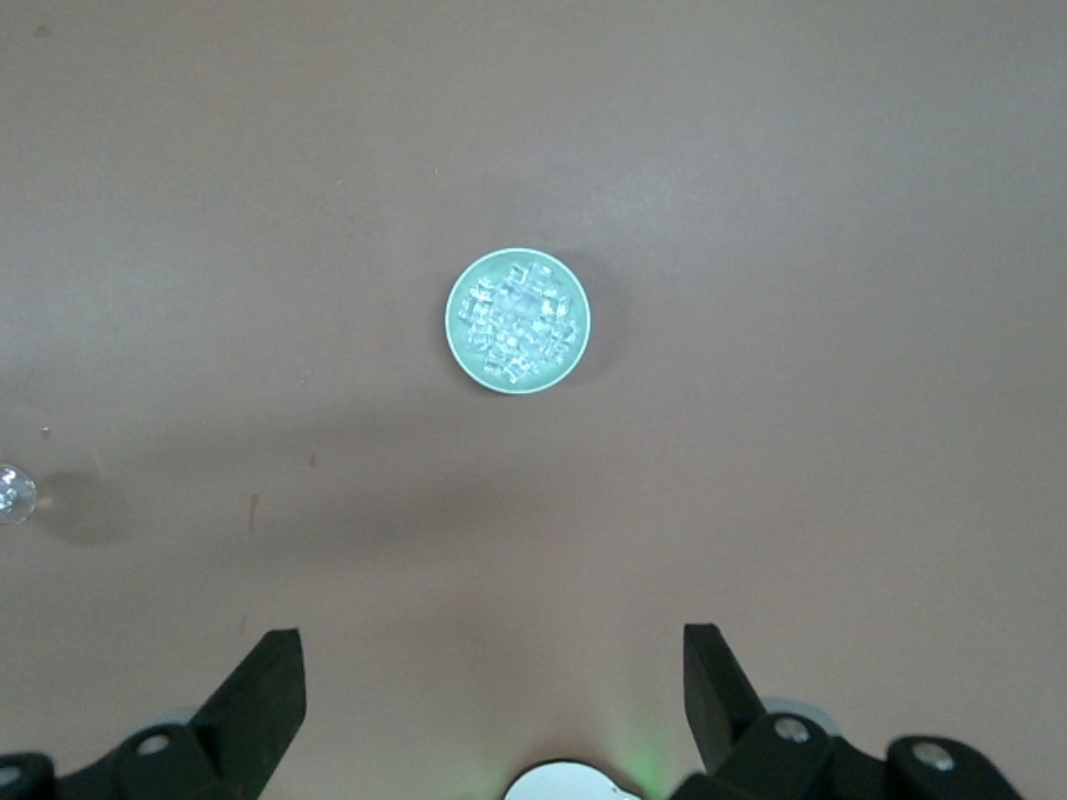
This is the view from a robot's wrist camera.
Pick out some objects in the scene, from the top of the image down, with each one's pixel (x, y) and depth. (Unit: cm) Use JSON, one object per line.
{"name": "clear ice cube", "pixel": [539, 275], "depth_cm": 61.2}
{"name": "clear ice cube", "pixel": [482, 290], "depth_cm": 61.5}
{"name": "clear ice cube", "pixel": [507, 294], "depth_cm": 61.6}
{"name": "clear ice cube", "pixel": [549, 300], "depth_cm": 61.7}
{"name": "clear ice cube", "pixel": [527, 304], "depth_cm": 61.8}
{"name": "clear ice cube", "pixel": [569, 330], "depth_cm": 62.0}
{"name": "clear ice cube", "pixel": [479, 339], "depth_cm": 62.4}
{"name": "clear ice cube", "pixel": [532, 345], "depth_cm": 62.5}
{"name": "clear ice cube", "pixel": [494, 365], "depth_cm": 62.7}
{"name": "clear glass", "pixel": [17, 489], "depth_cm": 68.0}

